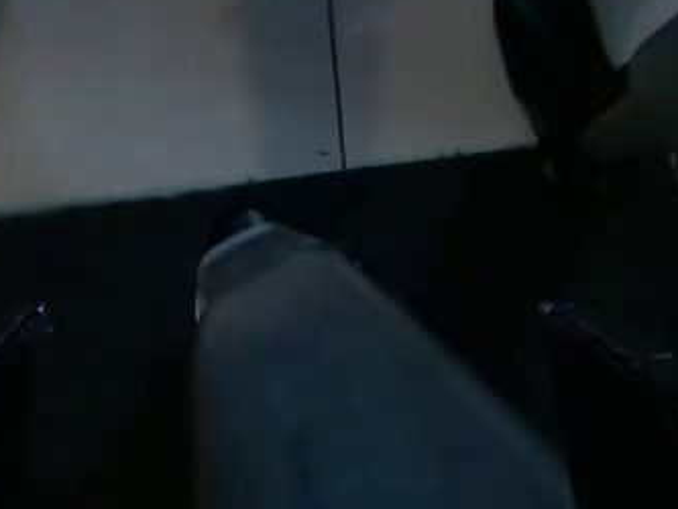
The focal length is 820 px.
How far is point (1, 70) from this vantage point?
0.542 m

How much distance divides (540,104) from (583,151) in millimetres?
44

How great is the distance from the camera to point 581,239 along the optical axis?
0.666 meters

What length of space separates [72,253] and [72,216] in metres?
0.028

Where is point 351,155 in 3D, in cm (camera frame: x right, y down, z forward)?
(0.8, -7.3, 61.1)

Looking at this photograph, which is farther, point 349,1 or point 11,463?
point 349,1

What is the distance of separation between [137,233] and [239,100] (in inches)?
4.81

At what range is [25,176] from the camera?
566 mm

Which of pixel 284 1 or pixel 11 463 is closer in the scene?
pixel 11 463

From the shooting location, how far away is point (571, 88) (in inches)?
22.85

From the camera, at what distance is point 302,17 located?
1.899ft

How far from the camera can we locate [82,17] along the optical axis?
1.789 ft

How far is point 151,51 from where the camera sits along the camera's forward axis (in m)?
0.563

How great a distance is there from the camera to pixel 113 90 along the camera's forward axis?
0.563 m

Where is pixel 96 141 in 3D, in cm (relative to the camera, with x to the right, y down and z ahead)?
(-17.4, -8.1, 57.0)

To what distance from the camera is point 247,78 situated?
58.2cm

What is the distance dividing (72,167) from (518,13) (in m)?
0.337

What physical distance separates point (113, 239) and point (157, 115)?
9.7 centimetres

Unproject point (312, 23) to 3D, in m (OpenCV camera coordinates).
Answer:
(-0.019, -0.165, 0.582)

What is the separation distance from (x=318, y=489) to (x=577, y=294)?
1.885 feet

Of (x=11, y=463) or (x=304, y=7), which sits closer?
(x=11, y=463)
